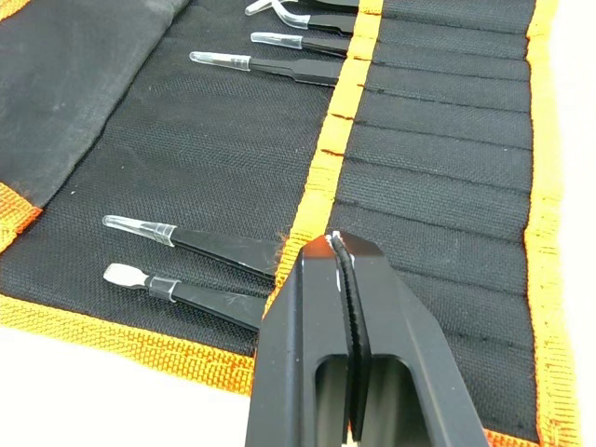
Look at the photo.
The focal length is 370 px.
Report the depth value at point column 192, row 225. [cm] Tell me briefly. Point column 192, row 225 is at a depth of 12.0 cm.
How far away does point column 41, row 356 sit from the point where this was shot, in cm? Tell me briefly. The camera is separated from point column 41, row 356 by 10.4 cm.
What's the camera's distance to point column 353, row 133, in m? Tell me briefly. Point column 353, row 133 has a depth from the camera of 0.134 m.
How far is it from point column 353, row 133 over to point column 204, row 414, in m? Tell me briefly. Going straight from point column 353, row 133 to point column 204, row 414 covers 0.102 m.
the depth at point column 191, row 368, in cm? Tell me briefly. Point column 191, row 368 is at a depth of 9.8 cm.
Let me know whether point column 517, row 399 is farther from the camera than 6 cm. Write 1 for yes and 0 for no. 1
